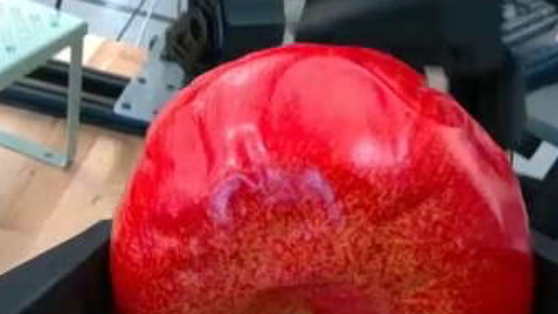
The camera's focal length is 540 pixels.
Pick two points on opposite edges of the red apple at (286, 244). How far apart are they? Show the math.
Actual size ≈ 6.6 cm
Edge pixels: (113, 244), (529, 244)
Size in pixels = 529 − 113 = 416 px
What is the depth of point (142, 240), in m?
0.082
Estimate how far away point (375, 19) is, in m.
0.160
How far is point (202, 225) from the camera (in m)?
0.077
